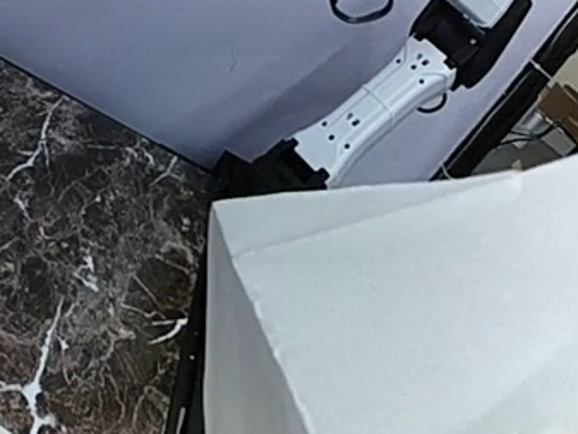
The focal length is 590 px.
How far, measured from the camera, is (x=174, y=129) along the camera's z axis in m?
0.82

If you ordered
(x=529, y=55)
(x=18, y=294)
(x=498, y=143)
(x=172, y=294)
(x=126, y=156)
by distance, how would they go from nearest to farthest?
(x=18, y=294) < (x=172, y=294) < (x=126, y=156) < (x=529, y=55) < (x=498, y=143)

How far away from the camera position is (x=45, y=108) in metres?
0.67

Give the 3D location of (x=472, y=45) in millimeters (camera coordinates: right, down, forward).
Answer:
(200, -184, 599)

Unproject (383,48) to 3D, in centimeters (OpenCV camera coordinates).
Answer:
(12.5, -21.9, 74.6)

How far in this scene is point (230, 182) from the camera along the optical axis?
2.592 feet

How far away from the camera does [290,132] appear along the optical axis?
81.9 cm

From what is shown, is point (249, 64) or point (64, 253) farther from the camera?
point (249, 64)

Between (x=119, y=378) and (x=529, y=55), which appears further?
(x=529, y=55)

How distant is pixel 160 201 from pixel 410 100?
11.99 inches

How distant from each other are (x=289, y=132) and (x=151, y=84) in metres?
0.20

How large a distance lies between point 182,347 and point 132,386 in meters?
0.08

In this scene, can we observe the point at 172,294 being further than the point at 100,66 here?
No

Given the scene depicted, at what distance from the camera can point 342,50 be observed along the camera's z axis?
75.1 centimetres

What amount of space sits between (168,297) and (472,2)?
16.10 inches

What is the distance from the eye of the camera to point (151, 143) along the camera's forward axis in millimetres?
756

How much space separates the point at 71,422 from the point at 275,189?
29.3 cm

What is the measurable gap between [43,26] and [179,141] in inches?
10.05

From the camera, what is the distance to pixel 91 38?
0.74 meters

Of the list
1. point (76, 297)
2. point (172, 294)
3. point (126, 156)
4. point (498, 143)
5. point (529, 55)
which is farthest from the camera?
point (498, 143)

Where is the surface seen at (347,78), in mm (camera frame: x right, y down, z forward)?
(79, -185, 772)

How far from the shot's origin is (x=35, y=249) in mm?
509

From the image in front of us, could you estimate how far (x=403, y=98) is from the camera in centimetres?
59.8
